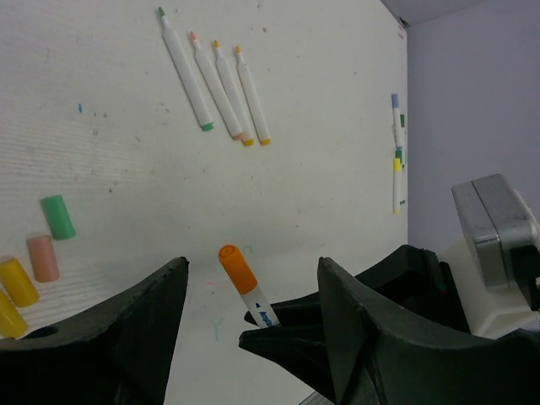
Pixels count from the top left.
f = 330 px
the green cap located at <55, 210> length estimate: 3.0cm
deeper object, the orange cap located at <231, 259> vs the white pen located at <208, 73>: the white pen
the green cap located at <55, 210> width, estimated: 1.4cm
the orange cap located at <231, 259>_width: 1.1cm
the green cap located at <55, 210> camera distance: 22.0cm
